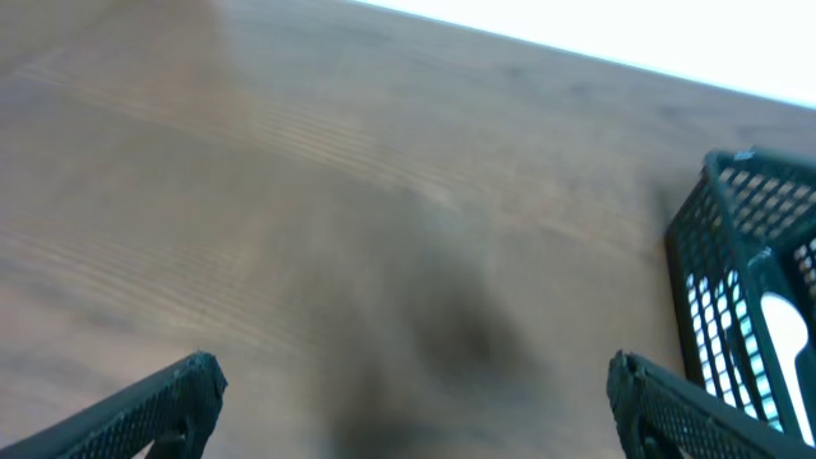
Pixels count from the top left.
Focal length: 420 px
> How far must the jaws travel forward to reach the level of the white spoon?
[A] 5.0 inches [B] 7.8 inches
[B]
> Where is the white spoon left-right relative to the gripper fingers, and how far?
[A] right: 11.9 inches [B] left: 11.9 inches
[A]
